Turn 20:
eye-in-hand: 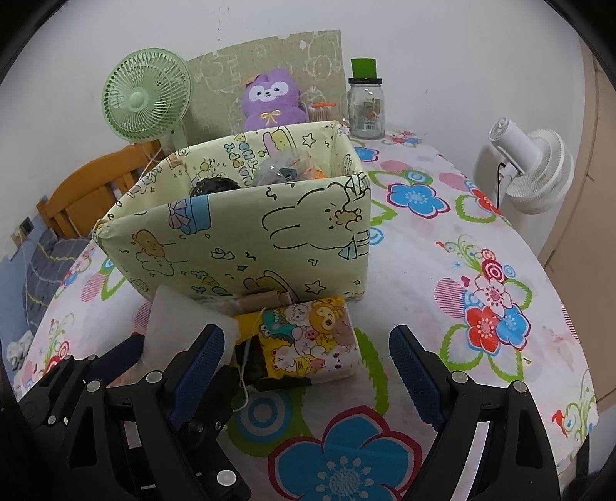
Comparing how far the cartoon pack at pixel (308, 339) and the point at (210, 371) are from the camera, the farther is the cartoon pack at pixel (308, 339).
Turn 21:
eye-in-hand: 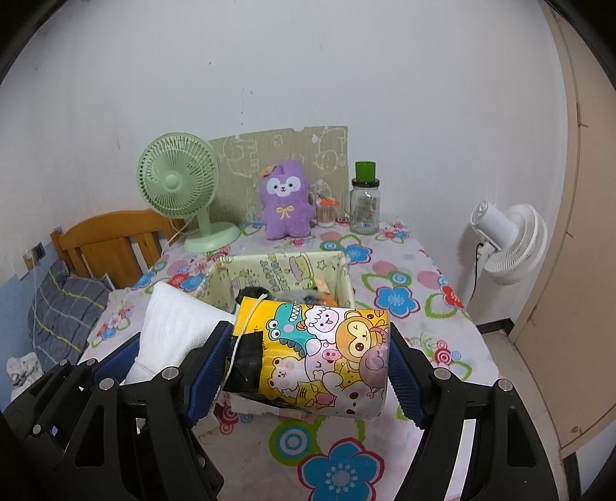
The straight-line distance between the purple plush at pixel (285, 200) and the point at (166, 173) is 304 mm.
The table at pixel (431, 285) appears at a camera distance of 407 mm.
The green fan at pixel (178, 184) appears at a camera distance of 454 mm.
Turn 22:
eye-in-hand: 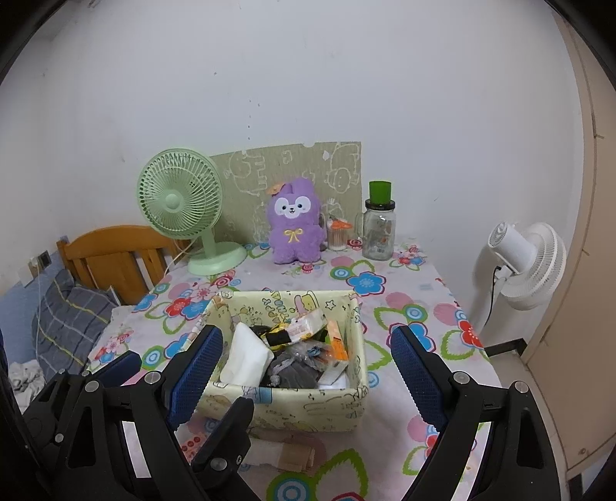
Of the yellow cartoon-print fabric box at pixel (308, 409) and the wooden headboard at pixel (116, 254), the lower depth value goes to the yellow cartoon-print fabric box.
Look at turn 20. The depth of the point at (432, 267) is 186 mm.
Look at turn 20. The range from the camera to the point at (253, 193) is 110 mm.
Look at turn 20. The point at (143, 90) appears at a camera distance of 276 mm.
